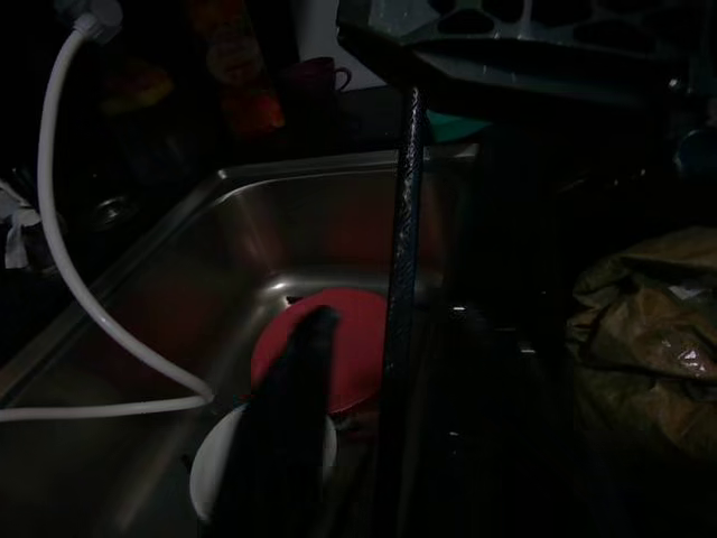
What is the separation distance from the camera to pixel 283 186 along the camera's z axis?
619 mm

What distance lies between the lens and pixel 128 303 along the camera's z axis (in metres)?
0.490

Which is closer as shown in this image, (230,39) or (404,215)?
(404,215)

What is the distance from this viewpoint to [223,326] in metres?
0.618

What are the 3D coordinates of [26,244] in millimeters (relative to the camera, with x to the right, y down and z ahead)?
(-334, -22, 454)

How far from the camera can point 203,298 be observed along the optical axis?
0.589 metres

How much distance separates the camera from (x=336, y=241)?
64.7 cm

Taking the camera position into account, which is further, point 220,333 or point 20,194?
point 220,333

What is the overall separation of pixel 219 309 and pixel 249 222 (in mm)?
128

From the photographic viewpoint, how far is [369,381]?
1.754ft

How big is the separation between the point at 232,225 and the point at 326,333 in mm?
554

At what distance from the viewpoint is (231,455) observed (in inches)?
2.70

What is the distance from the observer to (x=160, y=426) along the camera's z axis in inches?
20.13

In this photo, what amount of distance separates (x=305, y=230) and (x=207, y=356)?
215mm

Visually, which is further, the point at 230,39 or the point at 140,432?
the point at 230,39

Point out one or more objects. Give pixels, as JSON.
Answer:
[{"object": "red plate", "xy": [359, 337]}, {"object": "white dish", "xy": [207, 476]}]

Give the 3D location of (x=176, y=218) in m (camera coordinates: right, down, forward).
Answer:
(-0.231, -0.062, 0.574)

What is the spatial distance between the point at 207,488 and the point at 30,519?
141mm
